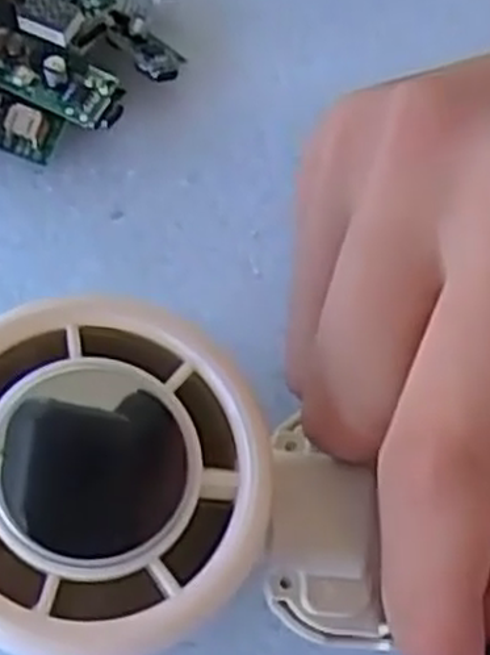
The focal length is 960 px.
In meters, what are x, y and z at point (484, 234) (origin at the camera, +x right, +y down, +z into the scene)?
(0.034, -0.013, 0.141)

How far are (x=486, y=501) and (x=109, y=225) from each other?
0.11 meters

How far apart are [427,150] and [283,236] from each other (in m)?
0.07

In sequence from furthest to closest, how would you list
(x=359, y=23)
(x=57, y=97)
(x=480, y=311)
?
(x=359, y=23) → (x=57, y=97) → (x=480, y=311)

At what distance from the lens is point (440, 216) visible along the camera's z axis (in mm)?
148

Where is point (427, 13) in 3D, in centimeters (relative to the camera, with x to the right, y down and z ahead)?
(4.4, -7.6, 24.0)

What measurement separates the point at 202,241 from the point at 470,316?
0.09m

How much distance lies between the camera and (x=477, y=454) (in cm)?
13.9

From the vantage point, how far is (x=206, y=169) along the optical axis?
221 millimetres

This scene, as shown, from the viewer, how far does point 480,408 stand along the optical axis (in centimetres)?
13.8

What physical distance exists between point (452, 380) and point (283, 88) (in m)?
0.11

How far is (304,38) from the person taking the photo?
0.24m

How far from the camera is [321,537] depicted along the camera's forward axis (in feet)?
0.52

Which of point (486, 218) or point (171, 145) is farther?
point (171, 145)

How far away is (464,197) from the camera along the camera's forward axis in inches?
5.79

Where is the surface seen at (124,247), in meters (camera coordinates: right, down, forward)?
(-0.027, -0.018, 0.212)

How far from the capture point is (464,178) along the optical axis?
14.8 cm

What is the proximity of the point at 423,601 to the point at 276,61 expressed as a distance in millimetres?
138

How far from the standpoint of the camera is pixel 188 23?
0.769ft

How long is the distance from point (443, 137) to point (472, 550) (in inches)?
2.47

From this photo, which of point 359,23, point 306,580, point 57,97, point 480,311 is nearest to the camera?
point 480,311

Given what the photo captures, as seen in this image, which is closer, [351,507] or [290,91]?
[351,507]

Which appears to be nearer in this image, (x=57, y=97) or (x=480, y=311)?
(x=480, y=311)
